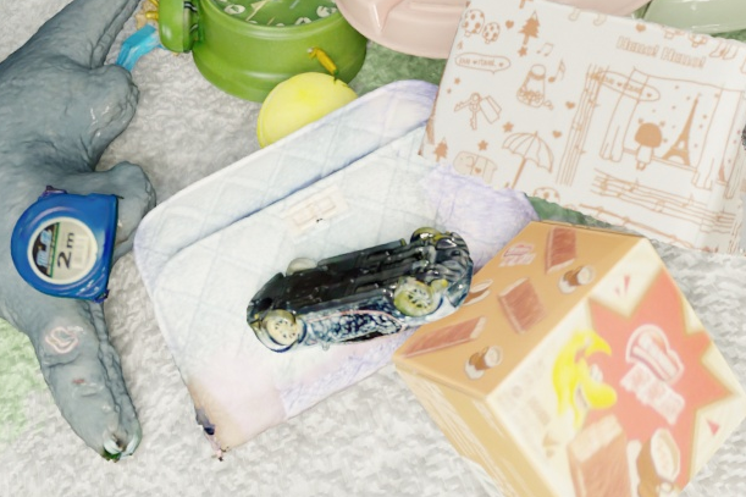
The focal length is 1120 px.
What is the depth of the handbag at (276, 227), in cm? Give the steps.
Edges: (183, 378), (526, 196)
Actual size ≈ 19.9 cm
Size in the image = √((526 − 183)² + (378 − 196)²) = 388 px
Distance from the camera = focal length × actual size ÷ size in the image = 1120 × 19.9 ÷ 388 = 57.4 cm
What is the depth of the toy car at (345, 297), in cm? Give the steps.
Edges: (252, 330), (472, 261)
Actual size ≈ 10.1 cm
Size in the image = √((472 − 252)² + (330 − 261)²) = 231 px
Distance from the camera = focal length × actual size ÷ size in the image = 1120 × 10.1 ÷ 231 = 49.0 cm
